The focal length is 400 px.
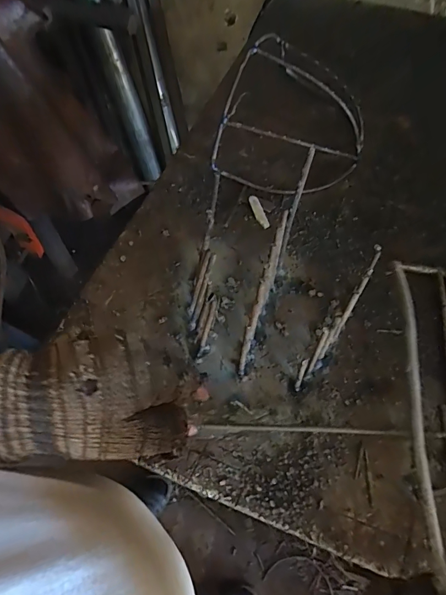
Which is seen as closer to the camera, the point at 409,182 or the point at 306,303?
the point at 306,303

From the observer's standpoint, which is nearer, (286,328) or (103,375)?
(103,375)

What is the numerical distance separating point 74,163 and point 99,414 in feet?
2.462

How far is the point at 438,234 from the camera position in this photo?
1.741ft

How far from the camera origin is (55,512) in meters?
0.252

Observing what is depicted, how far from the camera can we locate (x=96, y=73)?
1.106m

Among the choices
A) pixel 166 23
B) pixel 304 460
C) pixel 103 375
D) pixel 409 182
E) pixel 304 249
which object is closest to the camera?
pixel 103 375

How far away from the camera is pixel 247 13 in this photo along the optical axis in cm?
100.4

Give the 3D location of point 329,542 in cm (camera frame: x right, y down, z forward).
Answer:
(9.3, 21.3, 35.0)

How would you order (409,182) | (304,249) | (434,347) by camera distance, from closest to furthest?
(434,347) < (304,249) < (409,182)

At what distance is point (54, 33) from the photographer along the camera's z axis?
0.937m

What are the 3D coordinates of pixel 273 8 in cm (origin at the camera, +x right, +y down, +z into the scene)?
(10.0, -56.7, 79.3)

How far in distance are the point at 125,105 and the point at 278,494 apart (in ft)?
3.883

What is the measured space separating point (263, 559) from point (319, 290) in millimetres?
920

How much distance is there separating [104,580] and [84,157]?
2.744 feet

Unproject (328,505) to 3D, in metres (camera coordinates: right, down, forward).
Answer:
(0.096, 0.188, 0.365)

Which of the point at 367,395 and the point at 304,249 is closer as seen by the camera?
the point at 367,395

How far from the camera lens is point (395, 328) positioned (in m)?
0.464

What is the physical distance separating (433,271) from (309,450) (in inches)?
10.49

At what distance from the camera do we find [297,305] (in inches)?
18.68

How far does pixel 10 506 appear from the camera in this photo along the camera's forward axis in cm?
23.4

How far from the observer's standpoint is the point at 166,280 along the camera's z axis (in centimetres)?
47.7

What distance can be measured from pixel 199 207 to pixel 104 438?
33.7 centimetres
